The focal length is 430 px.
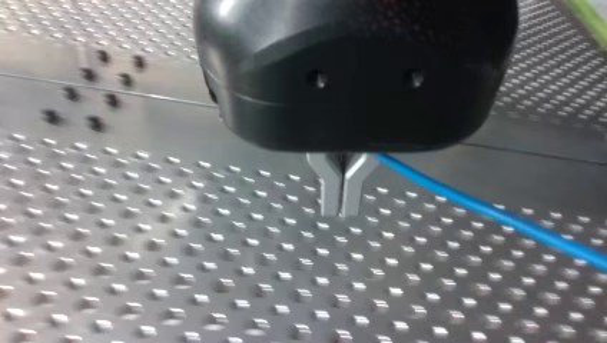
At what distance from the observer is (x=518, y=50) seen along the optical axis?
1.629ft

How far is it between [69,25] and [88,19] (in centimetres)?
1.9

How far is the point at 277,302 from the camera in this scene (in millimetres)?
221

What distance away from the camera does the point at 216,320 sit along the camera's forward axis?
0.687 feet

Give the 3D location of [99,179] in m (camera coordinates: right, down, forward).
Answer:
(-0.127, -0.004, 0.266)

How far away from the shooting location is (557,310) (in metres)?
0.240

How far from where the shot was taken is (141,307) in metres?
0.209

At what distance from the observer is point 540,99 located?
0.419m

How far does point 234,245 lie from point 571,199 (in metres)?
0.243

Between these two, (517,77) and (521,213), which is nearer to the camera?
(521,213)

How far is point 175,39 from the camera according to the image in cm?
40.7

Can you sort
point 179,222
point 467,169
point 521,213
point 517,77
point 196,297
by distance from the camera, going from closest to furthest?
point 196,297 → point 179,222 → point 521,213 → point 467,169 → point 517,77

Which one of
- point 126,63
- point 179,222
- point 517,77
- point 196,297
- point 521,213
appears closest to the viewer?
point 196,297

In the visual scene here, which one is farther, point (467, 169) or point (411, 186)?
point (467, 169)

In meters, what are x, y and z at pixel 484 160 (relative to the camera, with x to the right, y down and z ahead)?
(0.135, -0.019, 0.334)

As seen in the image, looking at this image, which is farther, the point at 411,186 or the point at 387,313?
the point at 411,186

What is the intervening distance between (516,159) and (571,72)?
0.682 feet

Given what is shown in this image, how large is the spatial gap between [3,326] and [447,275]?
0.222m

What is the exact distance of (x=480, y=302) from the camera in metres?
0.238

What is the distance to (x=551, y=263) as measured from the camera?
26.5 cm

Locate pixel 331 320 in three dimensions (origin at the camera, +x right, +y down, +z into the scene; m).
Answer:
(0.011, 0.068, 0.218)

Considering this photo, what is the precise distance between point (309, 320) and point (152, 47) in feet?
0.960

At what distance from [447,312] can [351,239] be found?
65 millimetres
